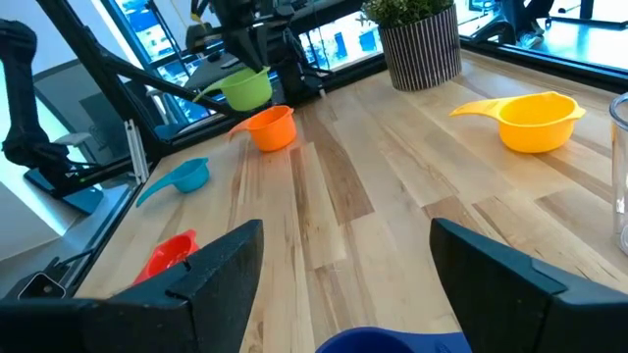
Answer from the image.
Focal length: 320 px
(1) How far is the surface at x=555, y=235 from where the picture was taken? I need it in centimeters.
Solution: 25.3 centimeters from the camera.
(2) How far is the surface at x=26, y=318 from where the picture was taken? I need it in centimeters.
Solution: 3.4 centimeters from the camera.
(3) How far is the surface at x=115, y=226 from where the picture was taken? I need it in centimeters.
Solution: 54.3 centimeters from the camera.
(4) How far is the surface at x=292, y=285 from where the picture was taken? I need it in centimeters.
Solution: 30.4 centimeters from the camera.
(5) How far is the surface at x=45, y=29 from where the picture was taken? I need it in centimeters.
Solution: 218.6 centimeters from the camera.
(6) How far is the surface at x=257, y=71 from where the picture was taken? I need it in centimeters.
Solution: 51.1 centimeters from the camera.
